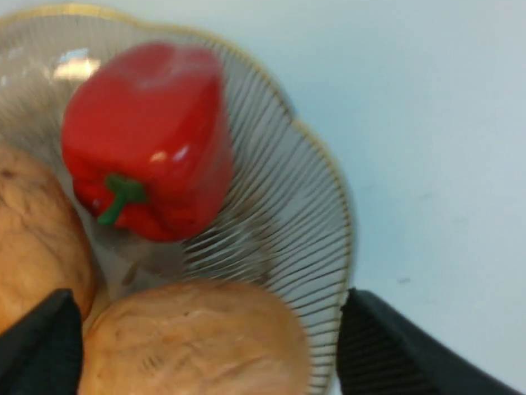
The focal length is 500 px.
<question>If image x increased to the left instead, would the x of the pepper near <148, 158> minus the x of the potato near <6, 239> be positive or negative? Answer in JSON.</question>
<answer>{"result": "negative"}</answer>
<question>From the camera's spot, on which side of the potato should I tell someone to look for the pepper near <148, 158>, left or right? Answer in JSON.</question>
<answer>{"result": "right"}</answer>
